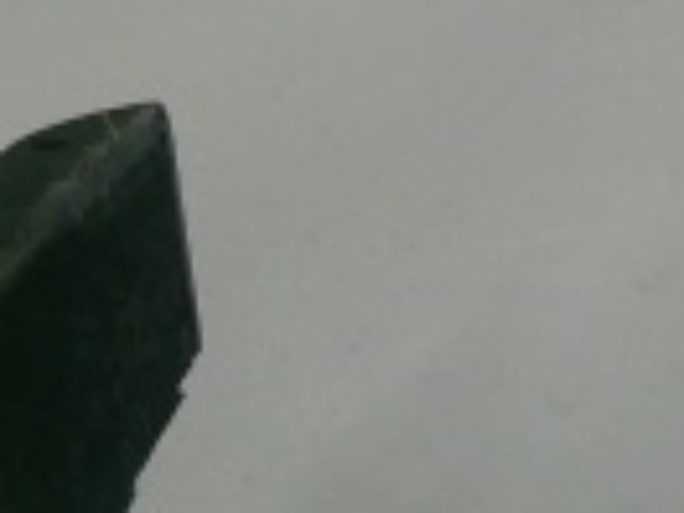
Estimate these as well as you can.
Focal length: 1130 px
**What's farther from the viewpoint: point <546, 484> or point <562, 261>?**
Point <562, 261>

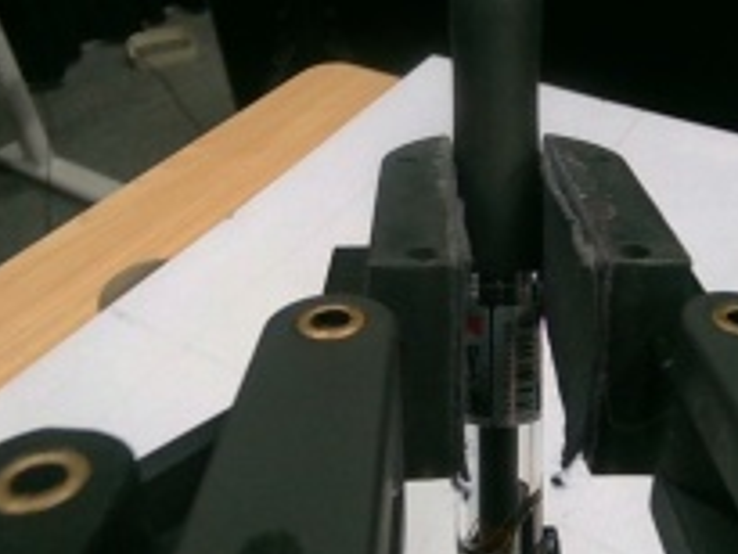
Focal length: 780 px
**What's farther from the viewpoint: point <603, 462> or point <120, 124>?**
Point <120, 124>

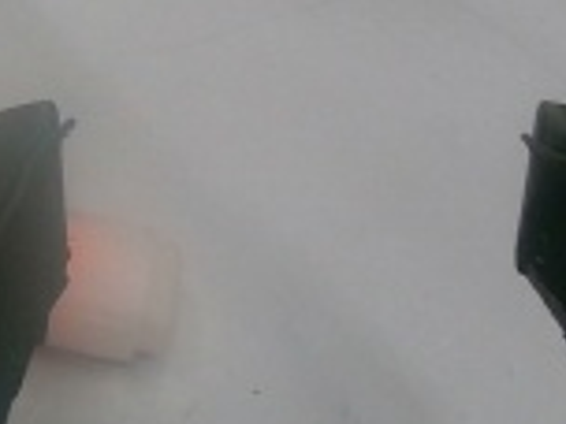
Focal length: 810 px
**What's farther from the viewpoint: point <415, 1> or point <314, 76>?**
Point <415, 1>

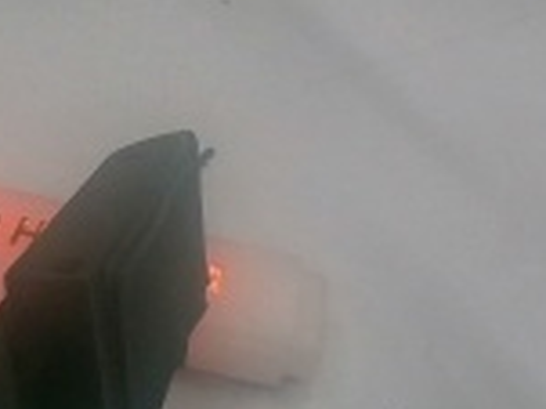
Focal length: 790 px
**What's farther from the viewpoint: point <536, 124> or point <500, 294>?**
Point <536, 124>

